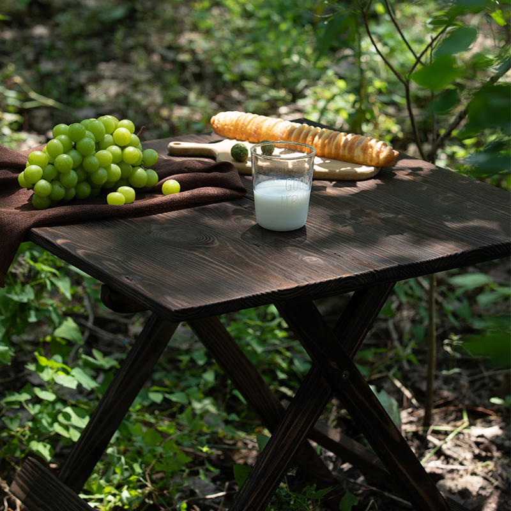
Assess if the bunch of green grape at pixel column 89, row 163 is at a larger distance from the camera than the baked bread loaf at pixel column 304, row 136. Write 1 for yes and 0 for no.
0
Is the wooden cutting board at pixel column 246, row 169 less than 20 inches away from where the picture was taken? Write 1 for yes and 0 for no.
0
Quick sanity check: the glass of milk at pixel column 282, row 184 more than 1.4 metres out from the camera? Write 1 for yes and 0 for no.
0
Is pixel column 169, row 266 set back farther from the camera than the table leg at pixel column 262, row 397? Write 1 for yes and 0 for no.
0
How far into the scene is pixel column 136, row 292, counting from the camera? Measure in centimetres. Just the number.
89.4
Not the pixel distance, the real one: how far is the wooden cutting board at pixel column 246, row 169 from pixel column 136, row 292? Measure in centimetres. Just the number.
38.7
